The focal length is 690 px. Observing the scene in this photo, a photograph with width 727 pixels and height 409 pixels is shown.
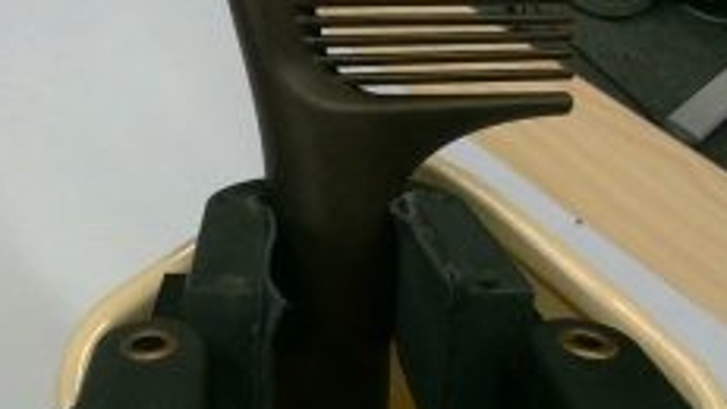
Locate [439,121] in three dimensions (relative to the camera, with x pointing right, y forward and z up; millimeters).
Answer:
(10, 94, 11)

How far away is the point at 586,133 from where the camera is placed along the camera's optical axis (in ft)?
1.068

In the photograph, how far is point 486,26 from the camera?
3.83 inches

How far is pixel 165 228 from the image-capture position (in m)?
0.239

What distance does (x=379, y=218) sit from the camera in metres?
0.095

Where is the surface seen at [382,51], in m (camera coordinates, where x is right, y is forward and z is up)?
(0.002, 0.094, 0.021)

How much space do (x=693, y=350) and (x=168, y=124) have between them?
0.677 feet

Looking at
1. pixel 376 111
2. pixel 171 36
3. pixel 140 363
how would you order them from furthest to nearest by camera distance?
pixel 171 36 > pixel 376 111 > pixel 140 363

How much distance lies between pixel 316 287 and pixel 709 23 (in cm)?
164.9

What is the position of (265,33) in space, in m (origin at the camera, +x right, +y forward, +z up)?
(-0.013, 0.090, 0.023)

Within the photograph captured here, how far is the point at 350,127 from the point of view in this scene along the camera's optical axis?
0.091m

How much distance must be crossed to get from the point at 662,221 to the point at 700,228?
16 millimetres

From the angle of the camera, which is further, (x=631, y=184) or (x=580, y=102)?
(x=580, y=102)

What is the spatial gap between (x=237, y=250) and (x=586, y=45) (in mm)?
1453

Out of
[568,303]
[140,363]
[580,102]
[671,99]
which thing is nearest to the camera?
[140,363]

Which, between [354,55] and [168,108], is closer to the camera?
[354,55]

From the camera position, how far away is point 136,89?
0.277 m

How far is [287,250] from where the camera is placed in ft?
0.312

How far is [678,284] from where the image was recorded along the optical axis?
0.934ft

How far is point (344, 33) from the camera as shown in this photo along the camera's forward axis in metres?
0.093

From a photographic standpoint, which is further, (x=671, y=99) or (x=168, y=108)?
(x=671, y=99)

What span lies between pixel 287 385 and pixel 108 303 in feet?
0.094
